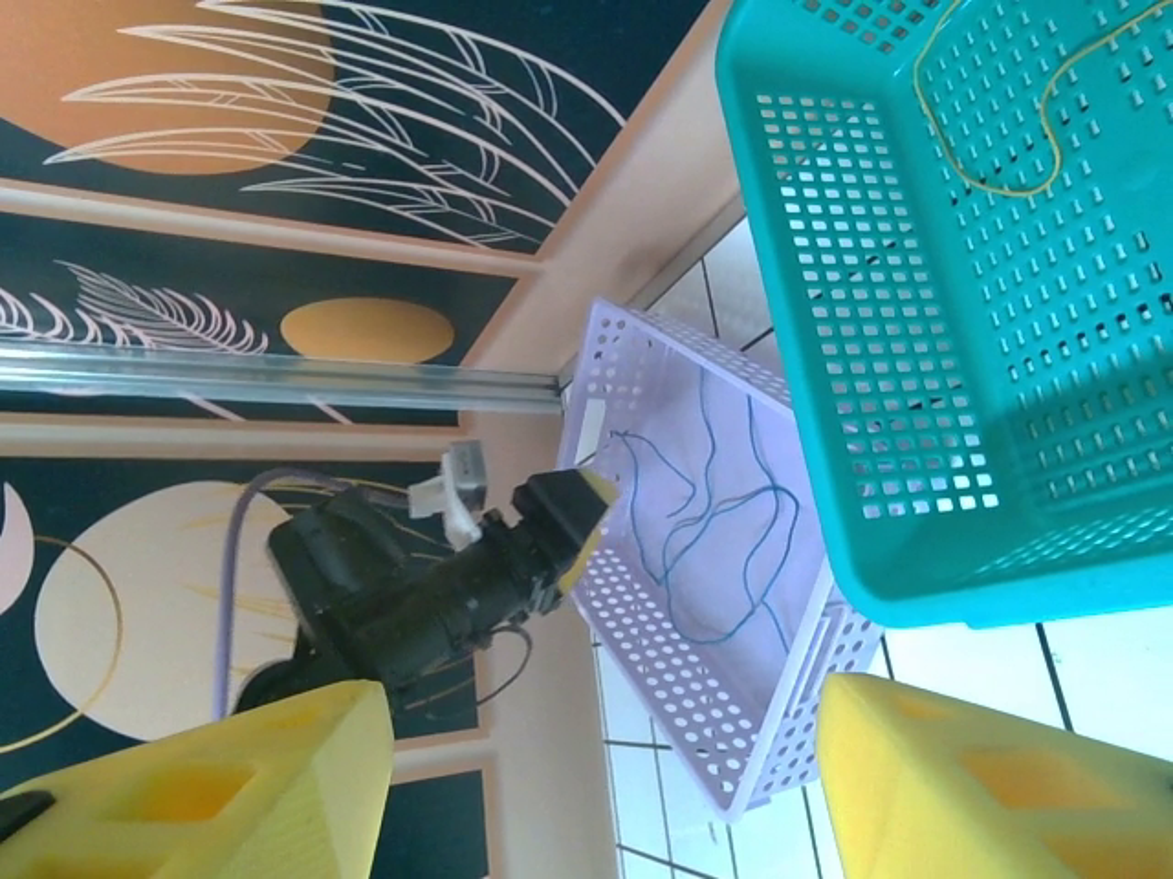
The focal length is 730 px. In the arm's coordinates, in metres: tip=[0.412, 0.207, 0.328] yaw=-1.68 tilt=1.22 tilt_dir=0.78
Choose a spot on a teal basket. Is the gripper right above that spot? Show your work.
Teal basket: pixel (975, 337)
Where the gripper would land: right of the image
Error right in the image ≈ -0.156 m
Error up in the image ≈ 0.137 m
Image right, in the arm's axes = (cos(yaw), sin(yaw)) = (cos(-1.68), sin(-1.68)) = (-0.109, -0.994)
Image up, in the arm's axes = (-sin(yaw), cos(yaw)) = (0.994, -0.109)
Move = error right × image right + error up × image up = -0.156 × (-0.109, -0.994) + 0.137 × (0.994, -0.109) = (0.153, 0.140) m
Goal = tip + move = (0.412, 0.207) + (0.153, 0.140) = (0.565, 0.347) m
Length of the move = √(0.153² + 0.140²) = 0.207 m
Lined up (within 0.02 m)? 0.207 ≥ 0.02, so no
